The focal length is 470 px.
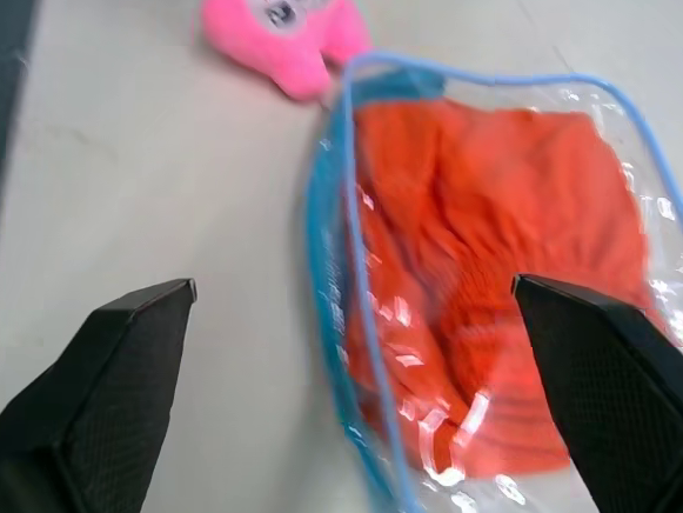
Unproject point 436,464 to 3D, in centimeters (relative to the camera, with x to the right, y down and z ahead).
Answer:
(3.7, 8.0, 17.9)

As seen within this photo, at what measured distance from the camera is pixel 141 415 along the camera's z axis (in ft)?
0.242

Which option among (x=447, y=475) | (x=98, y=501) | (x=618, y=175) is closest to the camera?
(x=98, y=501)

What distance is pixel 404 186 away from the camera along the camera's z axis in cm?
22.3

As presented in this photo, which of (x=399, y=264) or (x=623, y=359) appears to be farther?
(x=399, y=264)

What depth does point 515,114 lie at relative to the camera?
0.267 metres

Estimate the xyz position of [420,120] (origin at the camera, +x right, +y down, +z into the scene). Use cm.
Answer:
(4.2, -7.2, 24.5)

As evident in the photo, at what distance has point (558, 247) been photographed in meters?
0.227

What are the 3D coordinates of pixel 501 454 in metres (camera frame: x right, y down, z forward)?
(0.063, 0.079, 0.184)

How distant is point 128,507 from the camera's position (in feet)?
0.230

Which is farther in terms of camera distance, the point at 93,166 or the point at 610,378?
the point at 93,166

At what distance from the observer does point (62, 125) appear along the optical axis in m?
0.230

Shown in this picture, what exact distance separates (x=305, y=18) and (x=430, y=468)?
223 millimetres

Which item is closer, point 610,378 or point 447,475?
point 610,378

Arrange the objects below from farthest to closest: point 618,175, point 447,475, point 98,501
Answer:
point 618,175 → point 447,475 → point 98,501

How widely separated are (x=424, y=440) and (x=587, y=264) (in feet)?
0.406

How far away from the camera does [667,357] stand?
0.065m

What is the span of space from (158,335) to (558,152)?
23.5 centimetres

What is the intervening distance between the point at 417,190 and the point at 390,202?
1.5 centimetres

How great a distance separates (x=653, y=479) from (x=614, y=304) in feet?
0.085

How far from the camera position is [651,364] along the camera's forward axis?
0.063 metres

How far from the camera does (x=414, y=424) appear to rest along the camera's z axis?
0.181 m

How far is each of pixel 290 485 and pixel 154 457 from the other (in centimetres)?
12.5
